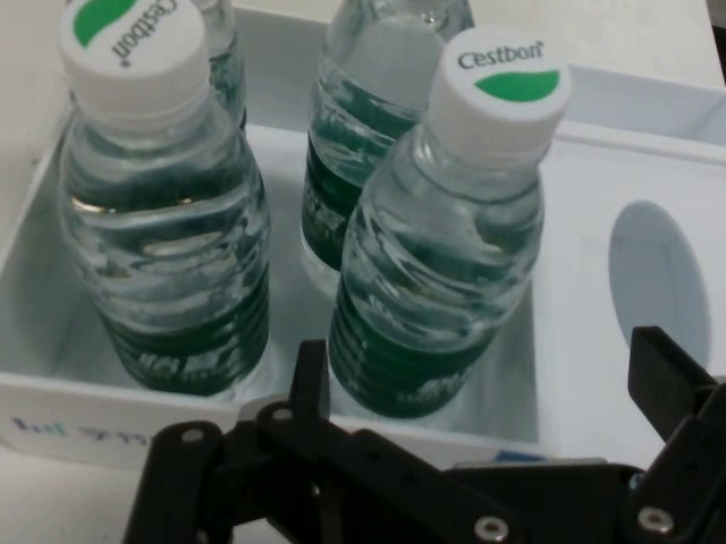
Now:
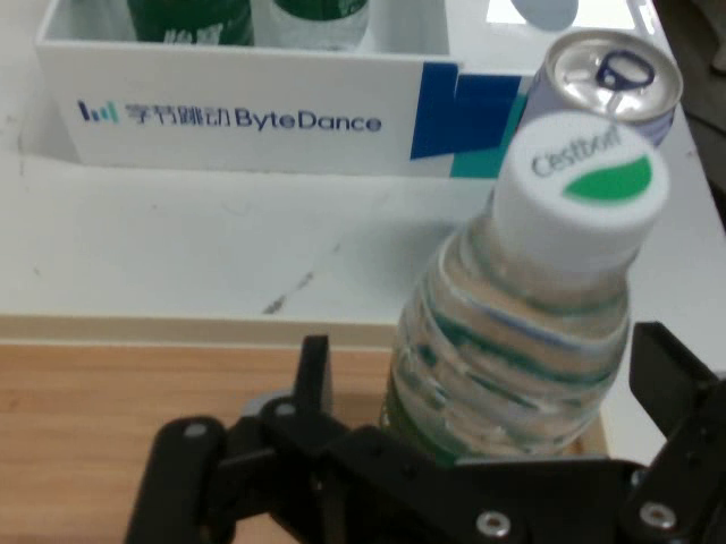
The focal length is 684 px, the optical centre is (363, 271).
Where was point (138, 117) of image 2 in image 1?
[95, 436]
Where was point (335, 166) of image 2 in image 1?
hidden
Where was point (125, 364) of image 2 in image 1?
out of view
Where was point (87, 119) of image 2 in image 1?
[25, 429]
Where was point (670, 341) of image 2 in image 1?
on the gripper
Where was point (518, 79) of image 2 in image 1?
hidden
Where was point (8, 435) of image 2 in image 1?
out of view
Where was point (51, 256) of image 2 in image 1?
out of view
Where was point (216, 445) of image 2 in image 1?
on the gripper
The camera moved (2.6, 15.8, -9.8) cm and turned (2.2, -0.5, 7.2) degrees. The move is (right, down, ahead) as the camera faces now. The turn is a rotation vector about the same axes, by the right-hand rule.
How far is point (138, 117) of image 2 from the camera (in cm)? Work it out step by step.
Match in image 1: (95, 436)
Lens distortion: small
Without the rotation = (95, 436) rotated by (-2.2, 0.5, -7.2) degrees = (124, 496)
Parallax in y = 496 - 117 = 379 px
Pixels from centre = 496 - 271 = 225 px
Depth = (focal length × move down - pixels from centre × move ahead) / parallax = (684 × 15.8 - 225 × (-9.8)) / 379 = (10807.2 - (-2205)) / 379 = 13012.2 / 379 = 34.3 cm
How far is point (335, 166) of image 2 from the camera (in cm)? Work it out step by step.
Match in image 1: hidden, so can't triangulate
Depth by eye ≈ 37.6 cm
